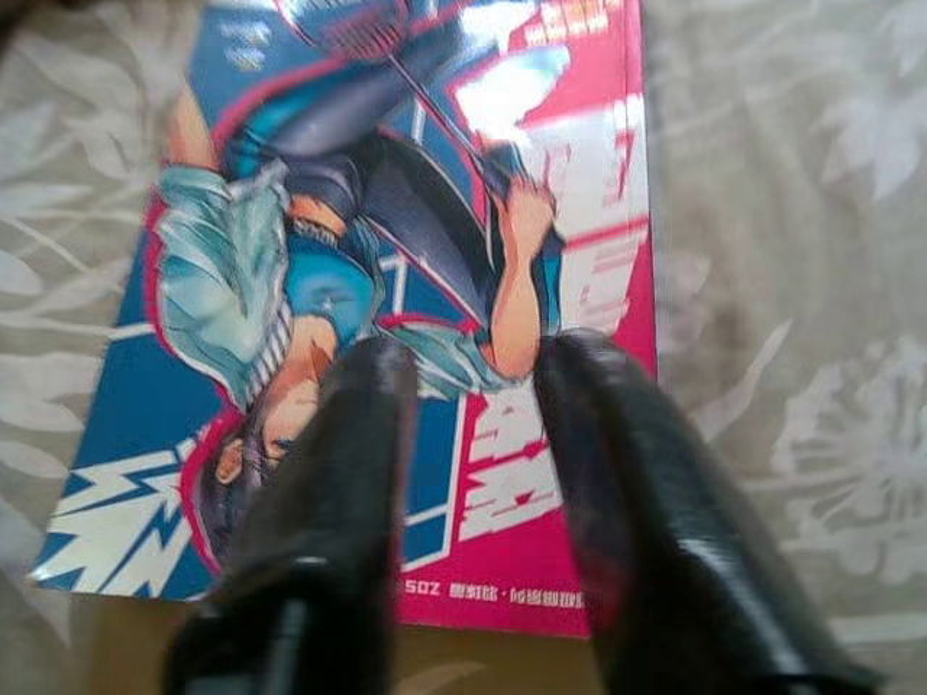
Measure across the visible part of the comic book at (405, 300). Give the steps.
True size: about 14.5 cm
Edges: (132, 275), (652, 323)
Size in pixels = sqrt((652 - 132)^2 + (323 - 275)^2) = 522 px
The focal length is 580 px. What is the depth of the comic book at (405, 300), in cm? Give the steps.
Distance = focal length * true size / size in pixels = 580 * 14.5 / 522 = 16.1 cm
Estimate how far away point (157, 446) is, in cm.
14.6
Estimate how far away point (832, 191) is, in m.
0.177
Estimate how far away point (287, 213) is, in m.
0.171
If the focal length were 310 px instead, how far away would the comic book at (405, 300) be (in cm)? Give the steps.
Distance = focal length * true size / size in pixels = 310 * 14.5 / 522 = 8.6 cm
